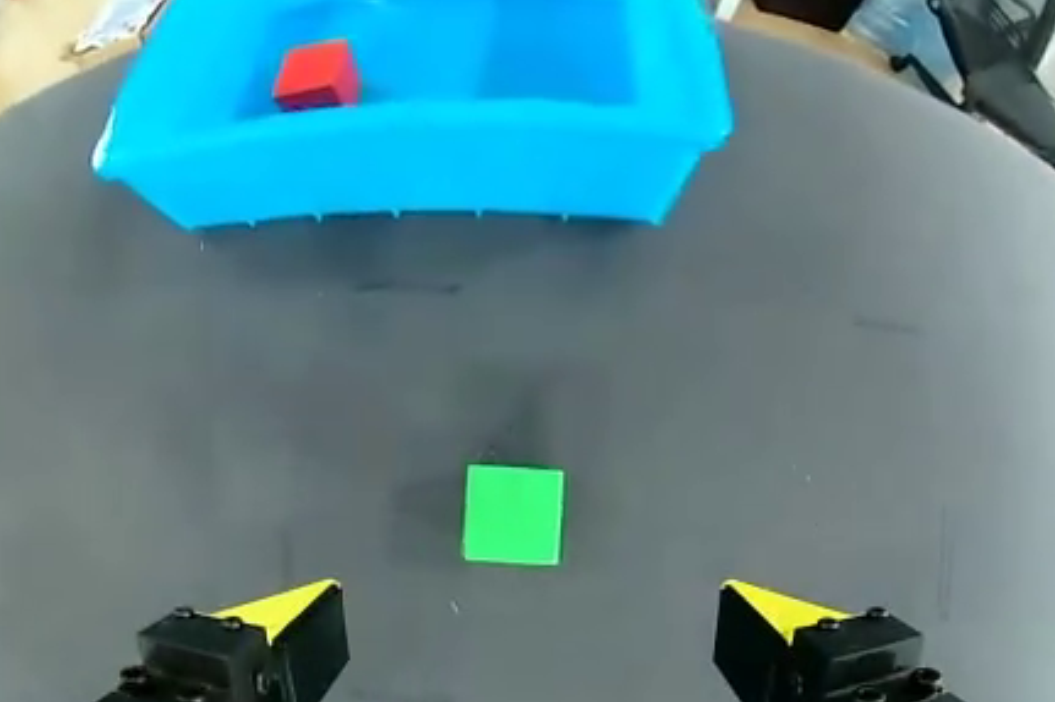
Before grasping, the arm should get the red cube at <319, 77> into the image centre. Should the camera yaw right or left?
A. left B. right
A
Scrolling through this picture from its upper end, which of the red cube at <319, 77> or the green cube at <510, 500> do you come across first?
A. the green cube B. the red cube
B
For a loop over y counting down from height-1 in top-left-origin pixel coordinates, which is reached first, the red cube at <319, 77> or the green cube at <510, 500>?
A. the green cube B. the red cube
A
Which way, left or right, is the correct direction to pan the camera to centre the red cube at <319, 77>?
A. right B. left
B
